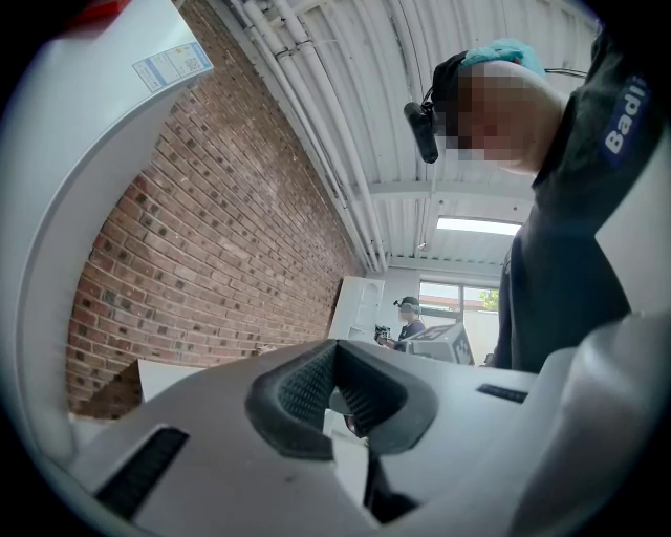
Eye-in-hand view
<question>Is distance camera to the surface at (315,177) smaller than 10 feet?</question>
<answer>Yes.</answer>
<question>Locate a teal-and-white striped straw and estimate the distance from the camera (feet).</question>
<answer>I can't find the teal-and-white striped straw in this picture.</answer>
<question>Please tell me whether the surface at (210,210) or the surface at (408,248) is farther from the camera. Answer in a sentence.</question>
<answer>The surface at (408,248) is deeper.</answer>
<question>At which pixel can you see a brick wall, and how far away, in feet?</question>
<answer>(210,242), 2.2 feet</answer>
